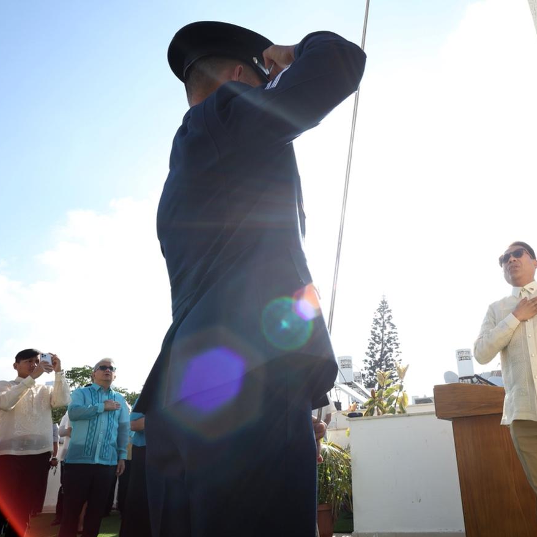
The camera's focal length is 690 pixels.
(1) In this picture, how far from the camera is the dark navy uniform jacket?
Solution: ~1.60 m
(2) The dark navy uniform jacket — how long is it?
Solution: ~0.85 m
